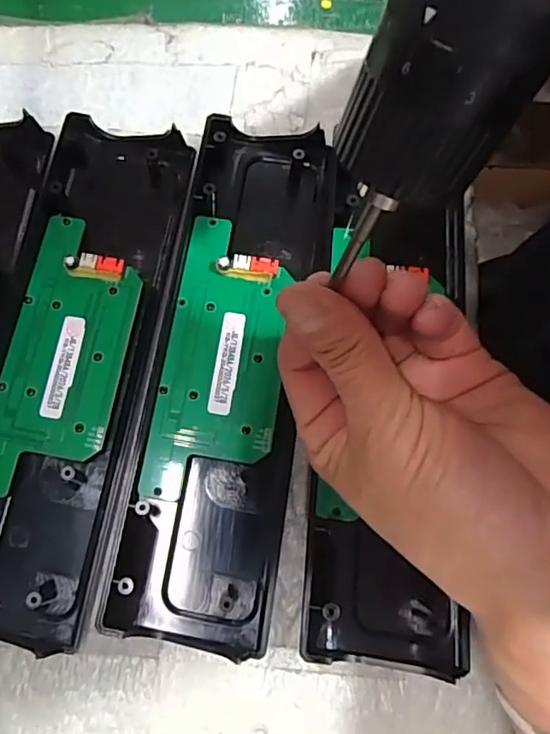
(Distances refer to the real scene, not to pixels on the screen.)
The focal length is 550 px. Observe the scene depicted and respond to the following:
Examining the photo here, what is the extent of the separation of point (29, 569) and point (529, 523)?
0.630ft

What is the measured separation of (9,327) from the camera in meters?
0.248

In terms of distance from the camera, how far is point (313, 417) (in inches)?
7.76

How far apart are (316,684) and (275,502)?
0.244 ft

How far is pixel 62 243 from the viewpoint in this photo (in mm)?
264

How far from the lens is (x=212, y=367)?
0.253 metres

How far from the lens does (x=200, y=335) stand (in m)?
0.258

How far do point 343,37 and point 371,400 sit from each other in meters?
0.263

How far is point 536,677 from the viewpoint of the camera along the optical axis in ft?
0.532

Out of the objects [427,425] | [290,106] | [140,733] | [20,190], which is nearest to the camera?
[427,425]

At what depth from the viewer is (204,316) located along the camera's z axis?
260mm

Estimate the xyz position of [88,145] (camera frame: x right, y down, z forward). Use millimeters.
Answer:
(-101, -119, 285)

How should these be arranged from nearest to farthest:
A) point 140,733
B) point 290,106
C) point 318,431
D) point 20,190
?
point 318,431 → point 140,733 → point 20,190 → point 290,106

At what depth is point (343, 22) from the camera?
0.341 meters

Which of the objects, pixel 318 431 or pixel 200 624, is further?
pixel 200 624

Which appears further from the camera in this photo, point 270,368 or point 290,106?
point 290,106

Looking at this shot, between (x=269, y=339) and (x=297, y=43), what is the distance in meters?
0.187

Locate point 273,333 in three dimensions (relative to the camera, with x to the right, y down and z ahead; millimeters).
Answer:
(-3, -16, 261)

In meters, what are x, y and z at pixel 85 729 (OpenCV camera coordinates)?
(-0.078, 0.147, 0.215)

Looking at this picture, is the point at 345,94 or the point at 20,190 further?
the point at 345,94

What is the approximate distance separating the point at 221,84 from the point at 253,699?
30.8cm

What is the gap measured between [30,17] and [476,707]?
0.429 metres

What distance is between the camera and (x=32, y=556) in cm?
22.8
